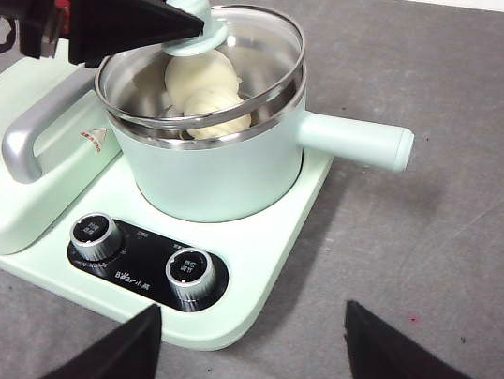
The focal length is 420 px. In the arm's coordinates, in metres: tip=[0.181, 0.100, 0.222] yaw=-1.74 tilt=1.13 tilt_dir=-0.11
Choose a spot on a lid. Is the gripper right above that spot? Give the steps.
Lid: pixel (195, 45)
Where the gripper would land: below the picture
Error right in the picture ≈ -0.042 m
Error up in the picture ≈ 0.222 m
Picture right, in the arm's axes = (cos(yaw), sin(yaw)) = (cos(-1.74), sin(-1.74)) = (-0.168, -0.986)
Picture up, in the arm's axes = (-sin(yaw), cos(yaw)) = (0.986, -0.168)
Move = error right × picture right + error up × picture up = -0.042 × (-0.168, -0.986) + 0.222 × (0.986, -0.168) = (0.226, 0.004) m
New position = tip + move = (0.181, 0.100) + (0.226, 0.004) = (0.407, 0.104) m
Distance to move = √(0.226² + 0.004²) = 0.226 m
Lined up (within 0.02 m)? 0.226 ≥ 0.02, so no
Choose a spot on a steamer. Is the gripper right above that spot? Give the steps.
Steamer: pixel (216, 151)
Where the gripper would land: below the picture
Error right in the picture ≈ -0.032 m
Error up in the picture ≈ 0.161 m
Picture right, in the arm's axes = (cos(yaw), sin(yaw)) = (cos(-1.74), sin(-1.74)) = (-0.168, -0.986)
Picture up, in the arm's axes = (-sin(yaw), cos(yaw)) = (0.986, -0.168)
Move = error right × picture right + error up × picture up = -0.032 × (-0.168, -0.986) + 0.161 × (0.986, -0.168) = (0.164, 0.005) m
New position = tip + move = (0.181, 0.100) + (0.164, 0.005) = (0.345, 0.105) m
Distance to move = √(0.164² + 0.005²) = 0.164 m
Lined up (within 0.02 m)? 0.164 ≥ 0.02, so no
